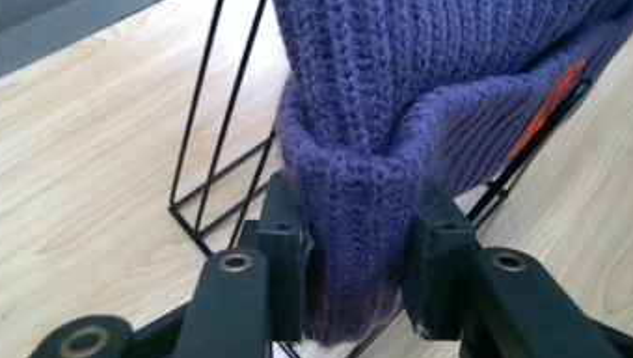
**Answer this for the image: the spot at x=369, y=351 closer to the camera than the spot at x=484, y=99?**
no

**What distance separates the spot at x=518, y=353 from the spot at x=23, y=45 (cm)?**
Approximately 155 centimetres.

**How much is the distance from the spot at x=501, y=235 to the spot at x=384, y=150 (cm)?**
Just about 24 centimetres.

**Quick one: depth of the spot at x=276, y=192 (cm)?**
It's 9 centimetres away.

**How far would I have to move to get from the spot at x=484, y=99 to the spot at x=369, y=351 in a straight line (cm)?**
Approximately 20 centimetres.

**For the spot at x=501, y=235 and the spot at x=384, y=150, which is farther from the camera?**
The spot at x=501, y=235 is further.

